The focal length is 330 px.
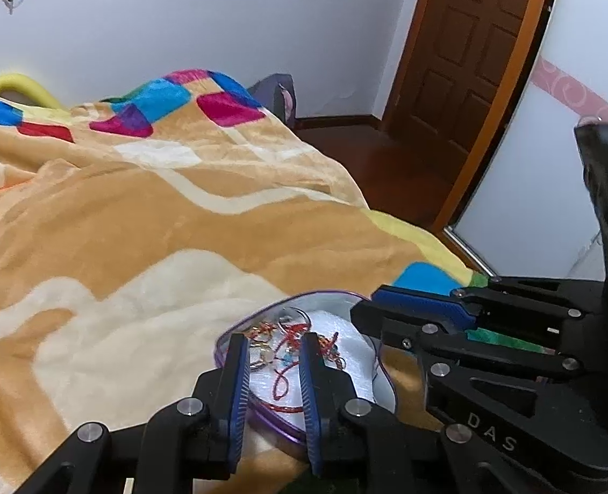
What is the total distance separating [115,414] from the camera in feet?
0.458

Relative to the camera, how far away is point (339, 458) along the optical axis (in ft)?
0.215

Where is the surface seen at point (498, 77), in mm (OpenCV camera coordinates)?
(999, -861, 1300)

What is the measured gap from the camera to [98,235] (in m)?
0.205

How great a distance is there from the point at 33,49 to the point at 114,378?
4.191 ft

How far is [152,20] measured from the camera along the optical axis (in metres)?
0.944

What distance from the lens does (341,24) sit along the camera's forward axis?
4.756 feet

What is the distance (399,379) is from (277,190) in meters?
0.209

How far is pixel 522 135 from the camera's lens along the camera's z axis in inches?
34.19

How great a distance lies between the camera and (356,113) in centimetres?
201.4

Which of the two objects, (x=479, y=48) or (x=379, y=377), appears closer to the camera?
(x=379, y=377)

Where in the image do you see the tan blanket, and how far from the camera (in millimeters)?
(114, 237), 210 millimeters

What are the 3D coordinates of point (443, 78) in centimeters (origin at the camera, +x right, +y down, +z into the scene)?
(79.8, -94.6, 157.4)

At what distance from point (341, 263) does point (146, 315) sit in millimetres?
147

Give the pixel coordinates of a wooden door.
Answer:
[464, 49]

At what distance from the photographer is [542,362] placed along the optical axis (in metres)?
0.087

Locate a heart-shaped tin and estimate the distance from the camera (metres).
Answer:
[319,299], 0.198 metres

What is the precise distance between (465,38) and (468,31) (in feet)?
0.152

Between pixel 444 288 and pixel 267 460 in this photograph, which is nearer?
pixel 267 460

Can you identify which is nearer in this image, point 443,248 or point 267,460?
point 267,460
